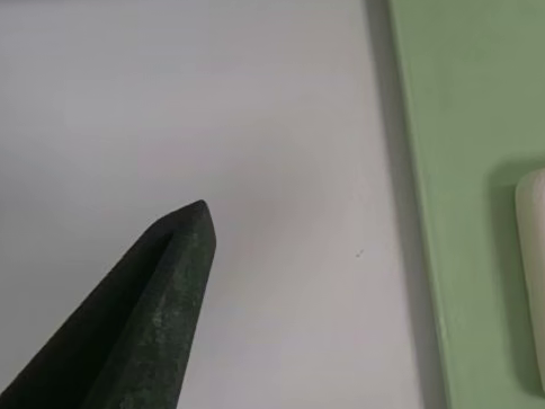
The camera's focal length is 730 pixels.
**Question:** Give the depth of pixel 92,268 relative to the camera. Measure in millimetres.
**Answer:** 265 mm

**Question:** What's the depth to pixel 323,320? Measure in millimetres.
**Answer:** 259 mm

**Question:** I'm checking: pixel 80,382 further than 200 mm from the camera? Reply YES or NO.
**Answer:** NO

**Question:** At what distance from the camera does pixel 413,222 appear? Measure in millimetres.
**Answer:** 265 mm

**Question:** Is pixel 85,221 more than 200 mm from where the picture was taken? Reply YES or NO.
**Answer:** YES

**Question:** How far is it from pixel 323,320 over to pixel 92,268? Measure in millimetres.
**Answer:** 81 mm

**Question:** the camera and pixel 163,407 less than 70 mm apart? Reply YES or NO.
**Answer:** NO

